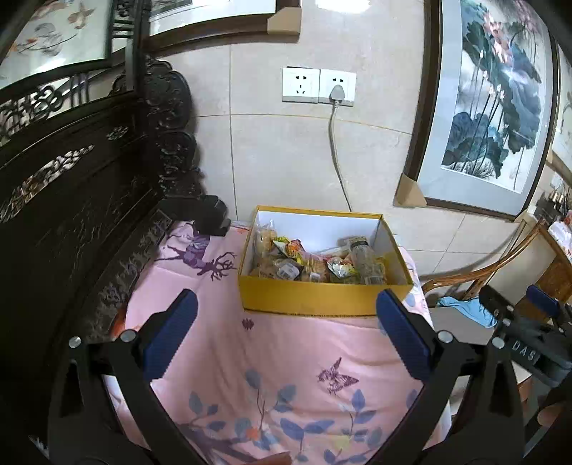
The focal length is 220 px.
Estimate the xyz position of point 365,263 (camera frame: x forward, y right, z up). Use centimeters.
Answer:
(42.8, 16.3, -7.3)

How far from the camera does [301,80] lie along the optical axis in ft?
1.382

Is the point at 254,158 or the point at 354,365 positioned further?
the point at 254,158

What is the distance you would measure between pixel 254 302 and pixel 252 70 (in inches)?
20.21

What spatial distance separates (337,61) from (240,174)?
15.49 inches

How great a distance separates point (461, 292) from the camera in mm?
861

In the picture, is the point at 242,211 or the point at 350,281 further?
the point at 242,211

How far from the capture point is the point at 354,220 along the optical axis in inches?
21.13

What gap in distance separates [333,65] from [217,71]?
27.6 centimetres

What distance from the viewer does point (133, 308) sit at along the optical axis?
37.7 cm

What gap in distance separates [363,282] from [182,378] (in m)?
0.391

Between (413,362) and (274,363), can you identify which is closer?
(413,362)

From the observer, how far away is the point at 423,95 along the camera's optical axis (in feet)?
1.282

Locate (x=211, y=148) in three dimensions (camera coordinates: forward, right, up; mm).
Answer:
(547, -201, 216)

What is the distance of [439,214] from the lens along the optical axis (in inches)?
23.79

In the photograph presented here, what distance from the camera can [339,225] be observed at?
1.809 ft

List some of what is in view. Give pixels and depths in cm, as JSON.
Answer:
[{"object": "pink floral cloth", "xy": [286, 361], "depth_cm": 34.9}]

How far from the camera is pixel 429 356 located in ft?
0.189
